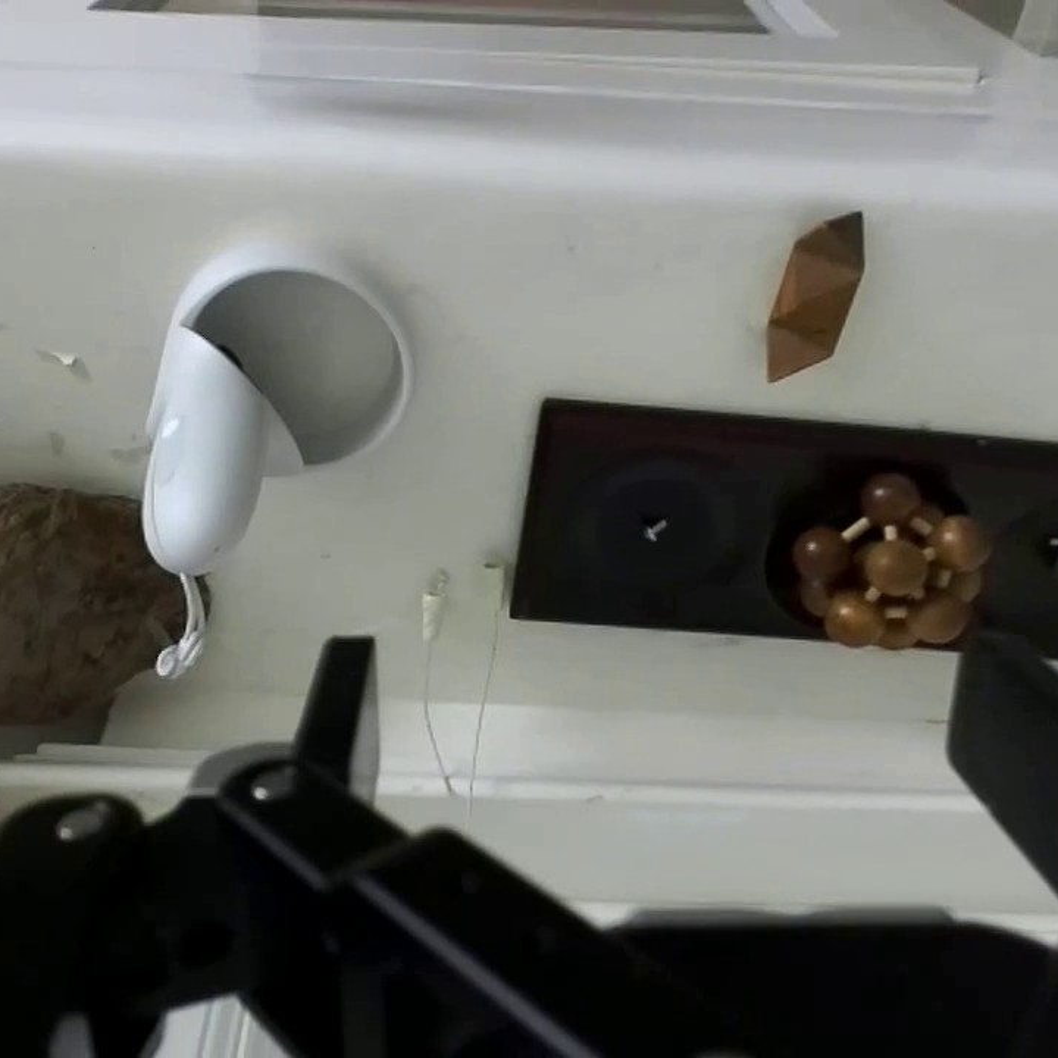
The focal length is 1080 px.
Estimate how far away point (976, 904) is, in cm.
51.7
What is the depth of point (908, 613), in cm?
43.9
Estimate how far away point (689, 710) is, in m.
0.544
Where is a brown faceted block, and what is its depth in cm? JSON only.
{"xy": [823, 269], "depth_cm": 39.2}
